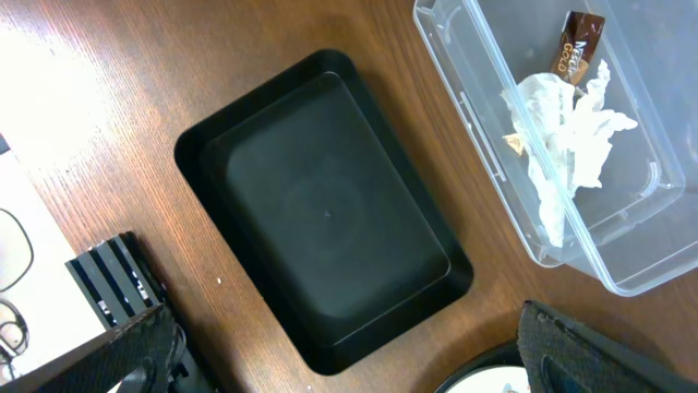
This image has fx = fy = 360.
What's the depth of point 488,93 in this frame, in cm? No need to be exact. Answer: 35 cm.
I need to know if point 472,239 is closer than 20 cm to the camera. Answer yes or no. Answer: No.
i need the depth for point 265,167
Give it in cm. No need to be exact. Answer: 36 cm.
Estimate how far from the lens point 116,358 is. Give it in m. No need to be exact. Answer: 0.07 m.
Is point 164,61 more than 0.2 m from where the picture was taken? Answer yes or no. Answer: Yes.
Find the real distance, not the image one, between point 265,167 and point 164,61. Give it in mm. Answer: 146 mm.
